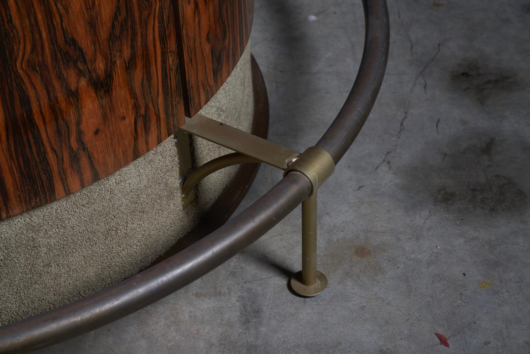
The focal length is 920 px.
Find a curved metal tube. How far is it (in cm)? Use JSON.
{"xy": [214, 168], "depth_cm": 158.4}
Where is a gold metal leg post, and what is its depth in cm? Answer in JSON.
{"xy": [309, 254], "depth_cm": 155.3}
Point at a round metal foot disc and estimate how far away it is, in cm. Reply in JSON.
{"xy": [308, 289], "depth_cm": 161.8}
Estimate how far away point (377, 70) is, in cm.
159.8
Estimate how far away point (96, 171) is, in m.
1.438
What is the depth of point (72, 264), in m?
1.535
